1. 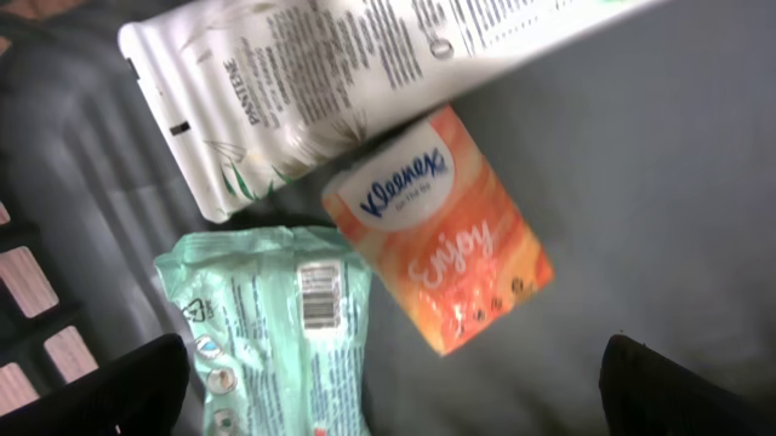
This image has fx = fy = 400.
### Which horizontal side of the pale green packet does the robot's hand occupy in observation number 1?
right

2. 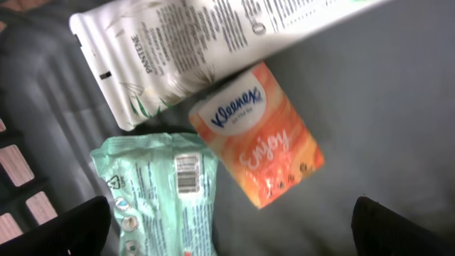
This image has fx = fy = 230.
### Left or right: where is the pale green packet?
left

